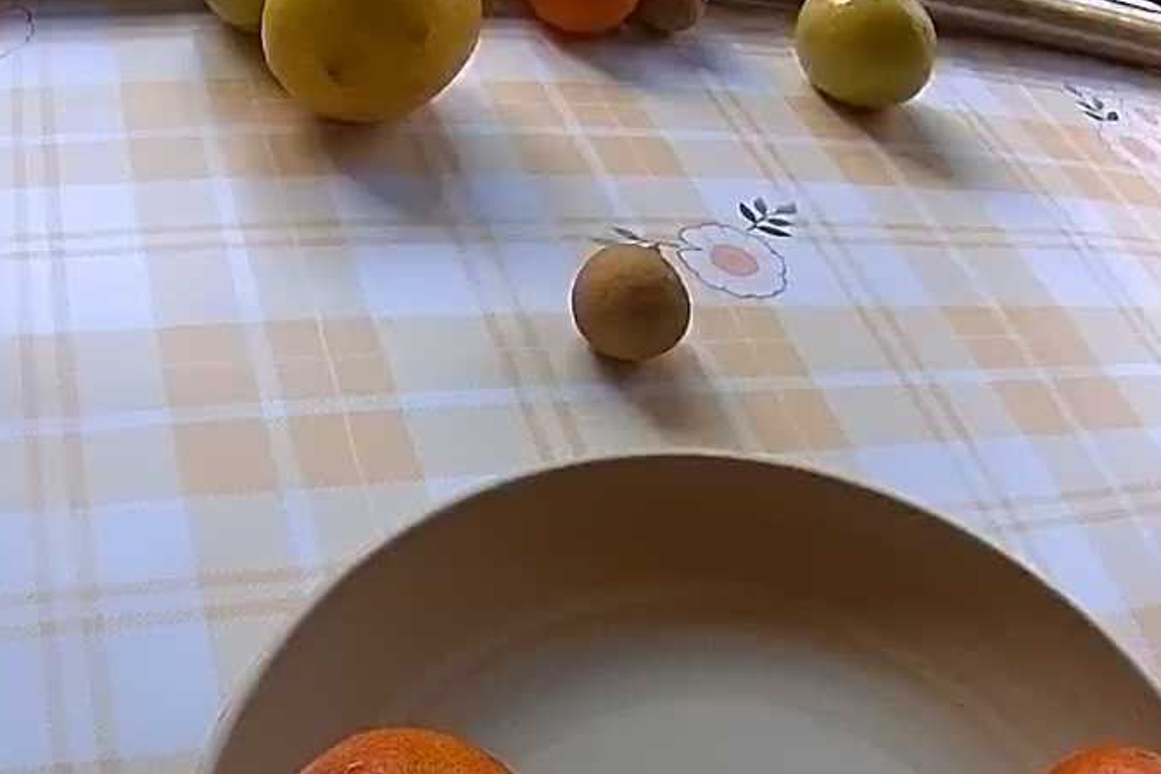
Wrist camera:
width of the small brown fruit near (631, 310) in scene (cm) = 3
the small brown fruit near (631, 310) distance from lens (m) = 0.28
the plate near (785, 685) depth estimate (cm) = 24
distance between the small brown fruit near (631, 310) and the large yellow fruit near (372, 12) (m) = 0.10
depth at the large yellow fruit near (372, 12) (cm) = 30
